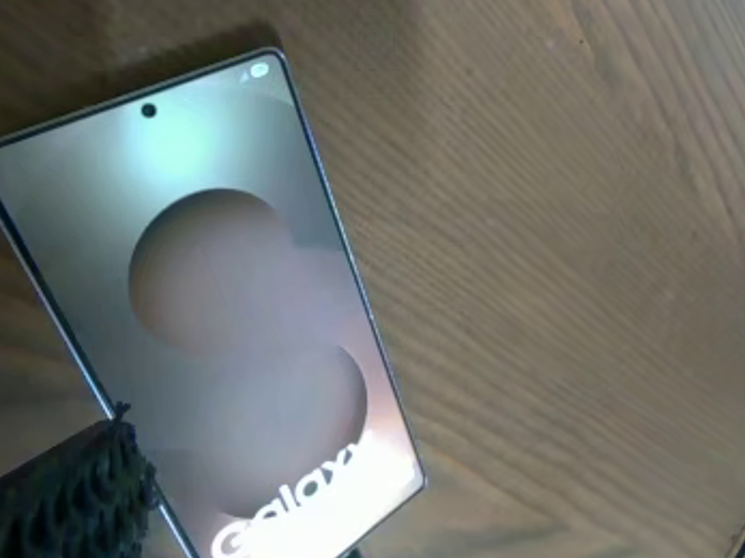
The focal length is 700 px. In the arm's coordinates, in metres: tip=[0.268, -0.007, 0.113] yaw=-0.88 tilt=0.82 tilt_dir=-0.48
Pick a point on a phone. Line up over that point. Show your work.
Phone: pixel (162, 204)
Spot straight below the gripper: (158, 295)
Offset right in the picture ≈ 0.002 m
Offset up in the picture ≈ 0.023 m
Picture right, in the arm's axes = (cos(yaw), sin(yaw)) = (cos(-0.88), sin(-0.88)) = (0.637, -0.771)
Picture up, in the arm's axes = (-sin(yaw), cos(yaw)) = (0.771, 0.637)
Move = offset right · picture right + offset up · picture up = 0.002 · (0.637, -0.771) + 0.023 · (0.771, 0.637) = (0.019, 0.013) m
Target = tip + move = (0.268, -0.007) + (0.019, 0.013) = (0.287, 0.006) m
Distance to move = √(0.019² + 0.013²) = 0.023 m
Already lined up (within 0.02 m)? 0.023 ≥ 0.02, so no
